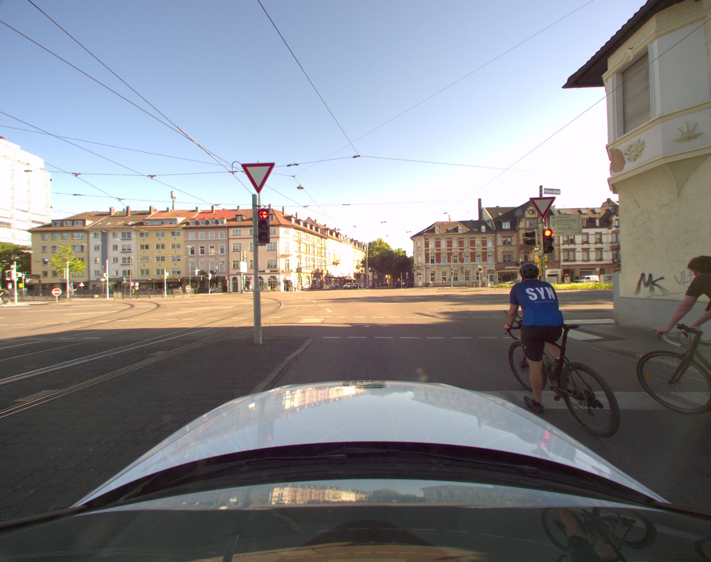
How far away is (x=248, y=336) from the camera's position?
7.14m

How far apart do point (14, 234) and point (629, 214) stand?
411 ft

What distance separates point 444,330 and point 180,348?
22.5ft

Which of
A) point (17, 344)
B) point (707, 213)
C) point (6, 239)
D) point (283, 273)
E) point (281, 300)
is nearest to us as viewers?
point (707, 213)

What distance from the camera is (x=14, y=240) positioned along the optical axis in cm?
7489

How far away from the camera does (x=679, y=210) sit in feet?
20.1

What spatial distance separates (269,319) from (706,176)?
12322mm

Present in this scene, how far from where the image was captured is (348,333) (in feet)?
24.8

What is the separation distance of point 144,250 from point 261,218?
227 feet

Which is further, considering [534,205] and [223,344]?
[534,205]

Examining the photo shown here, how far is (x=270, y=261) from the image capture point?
191ft

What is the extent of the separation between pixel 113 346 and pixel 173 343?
1.31 m

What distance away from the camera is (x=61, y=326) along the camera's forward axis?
9935mm

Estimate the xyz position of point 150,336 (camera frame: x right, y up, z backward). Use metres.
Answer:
(-5.79, -1.56, -7.33)

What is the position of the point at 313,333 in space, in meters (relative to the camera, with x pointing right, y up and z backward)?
(-1.33, -1.51, -7.55)

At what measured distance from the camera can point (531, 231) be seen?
915 centimetres

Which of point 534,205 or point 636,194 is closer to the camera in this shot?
point 636,194

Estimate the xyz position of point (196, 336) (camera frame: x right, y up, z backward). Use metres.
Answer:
(-4.44, -1.54, -7.23)

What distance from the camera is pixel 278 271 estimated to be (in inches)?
2283

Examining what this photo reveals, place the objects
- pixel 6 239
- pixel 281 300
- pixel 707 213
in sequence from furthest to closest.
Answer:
pixel 6 239 > pixel 281 300 > pixel 707 213

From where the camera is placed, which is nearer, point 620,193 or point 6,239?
point 620,193

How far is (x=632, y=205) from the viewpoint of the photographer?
718cm

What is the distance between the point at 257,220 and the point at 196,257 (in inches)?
2435
